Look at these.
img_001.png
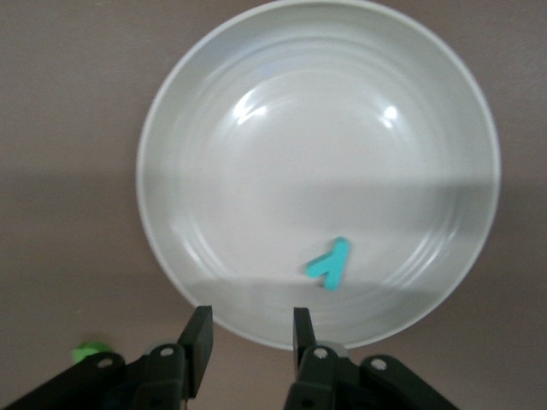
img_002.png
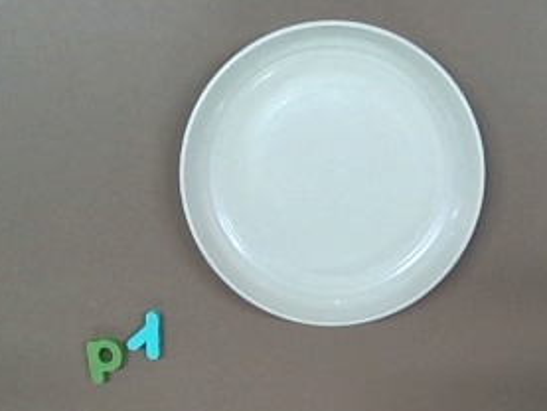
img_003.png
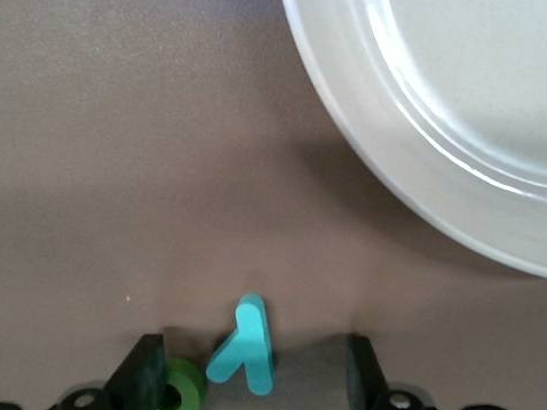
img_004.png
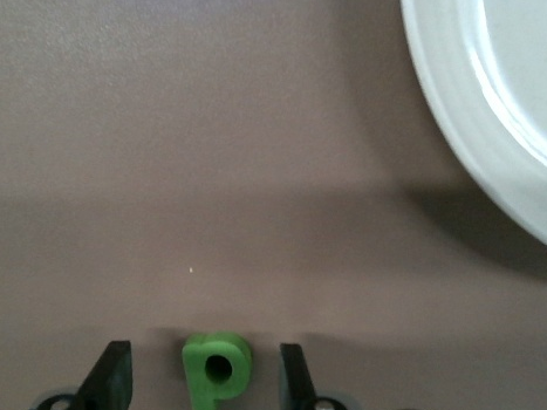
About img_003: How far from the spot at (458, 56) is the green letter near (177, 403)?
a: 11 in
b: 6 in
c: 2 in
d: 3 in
b
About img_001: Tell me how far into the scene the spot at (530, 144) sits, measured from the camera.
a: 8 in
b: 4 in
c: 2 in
a
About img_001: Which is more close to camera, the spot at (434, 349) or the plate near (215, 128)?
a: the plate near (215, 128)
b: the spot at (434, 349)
a
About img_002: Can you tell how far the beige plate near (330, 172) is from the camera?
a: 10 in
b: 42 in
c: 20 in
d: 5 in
c
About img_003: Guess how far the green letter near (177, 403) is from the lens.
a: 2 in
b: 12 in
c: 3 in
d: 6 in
d
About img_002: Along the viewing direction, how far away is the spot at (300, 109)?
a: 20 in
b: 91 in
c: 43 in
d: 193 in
a
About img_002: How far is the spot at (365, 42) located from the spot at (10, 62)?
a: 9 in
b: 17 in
a
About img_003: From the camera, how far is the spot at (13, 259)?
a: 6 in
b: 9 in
a
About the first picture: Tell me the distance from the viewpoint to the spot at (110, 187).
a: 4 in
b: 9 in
b
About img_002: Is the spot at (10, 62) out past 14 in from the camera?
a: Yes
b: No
a
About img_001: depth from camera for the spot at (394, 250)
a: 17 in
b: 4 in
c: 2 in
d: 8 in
d
